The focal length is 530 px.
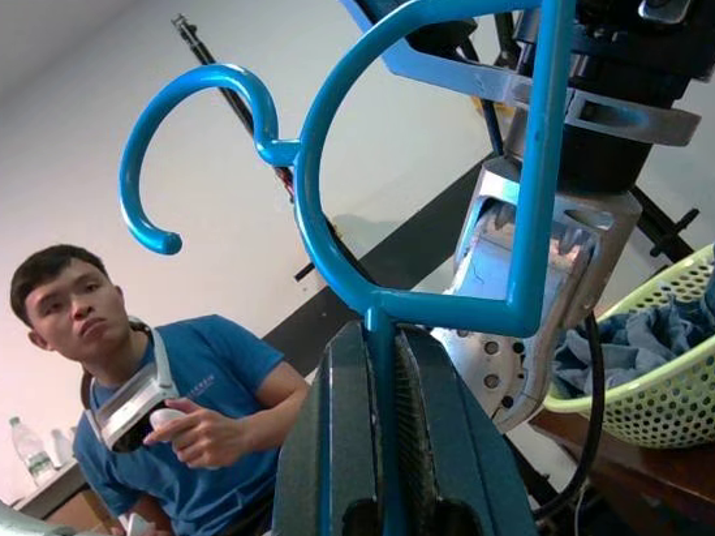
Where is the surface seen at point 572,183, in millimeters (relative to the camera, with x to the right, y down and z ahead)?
(87, -35, 214)

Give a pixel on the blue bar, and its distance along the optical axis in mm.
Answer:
[378, 354], 96 mm

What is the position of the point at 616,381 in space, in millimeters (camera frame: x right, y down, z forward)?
(250, 109, 514)

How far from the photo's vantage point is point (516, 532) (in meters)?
0.064

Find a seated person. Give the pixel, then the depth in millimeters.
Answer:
[214,385], 1044 millimeters

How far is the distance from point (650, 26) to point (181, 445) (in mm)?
754

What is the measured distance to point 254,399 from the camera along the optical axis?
1.086m

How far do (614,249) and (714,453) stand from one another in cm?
36.5

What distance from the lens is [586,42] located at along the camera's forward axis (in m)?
0.185

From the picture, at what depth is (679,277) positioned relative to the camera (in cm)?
67.6

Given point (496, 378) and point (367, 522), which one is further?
point (496, 378)

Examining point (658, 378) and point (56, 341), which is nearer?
point (658, 378)

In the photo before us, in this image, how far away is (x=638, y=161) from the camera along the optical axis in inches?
8.29

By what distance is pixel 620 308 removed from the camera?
0.698 metres

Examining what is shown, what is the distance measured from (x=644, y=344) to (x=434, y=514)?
555 mm

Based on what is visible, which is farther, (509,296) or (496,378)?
(496,378)

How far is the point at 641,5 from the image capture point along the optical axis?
0.576ft

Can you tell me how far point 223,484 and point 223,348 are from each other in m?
0.264

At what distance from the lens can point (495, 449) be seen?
0.073m
